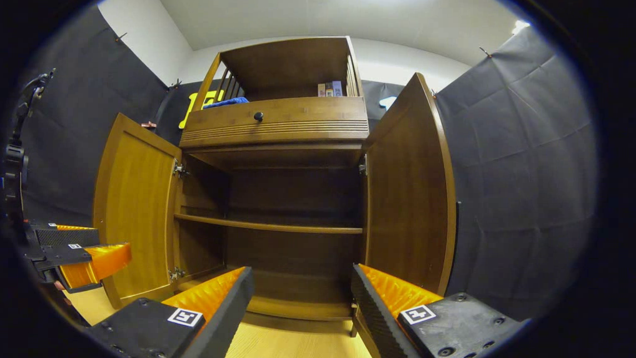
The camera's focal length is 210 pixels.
**From where the camera stands, is the point at (x=144, y=82) or the dark knob at (x=258, y=116) closer? Answer in a sentence.**
Between the point at (x=144, y=82) and the dark knob at (x=258, y=116), the one closer to the camera is the dark knob at (x=258, y=116).

**From where the camera stands, is the wooden shoe cabinet at (x=279, y=135) or the point at (x=163, y=96) closer? Answer in a sentence.**
Between the wooden shoe cabinet at (x=279, y=135) and the point at (x=163, y=96), the one closer to the camera is the wooden shoe cabinet at (x=279, y=135).

**From where the camera stands, is the bare inner shelf at (x=269, y=226) or the point at (x=221, y=201) closer? Answer in a sentence.**
Between the bare inner shelf at (x=269, y=226) and the point at (x=221, y=201), the one closer to the camera is the bare inner shelf at (x=269, y=226).

**From where the camera stands, is the point at (x=134, y=200) or the point at (x=213, y=144) closer? Answer in a sentence.**
Between the point at (x=134, y=200) and the point at (x=213, y=144), the one closer to the camera is the point at (x=134, y=200).

**From where this photo was taken, how far away is the point at (x=206, y=188)? Answer in cm. Answer in a sentence.**
Looking through the camera, the point at (x=206, y=188) is about 66.9 centimetres away.

**The point at (x=210, y=175): less than 43 centimetres from camera? Return a boolean.**
false

**Distance of the wooden shoe cabinet at (x=279, y=135) relative to the bare inner shelf at (x=269, y=226)? Answer in cm. Answer in a sentence.**
distance from the bare inner shelf at (x=269, y=226) to the wooden shoe cabinet at (x=279, y=135) is roughly 26.4 centimetres

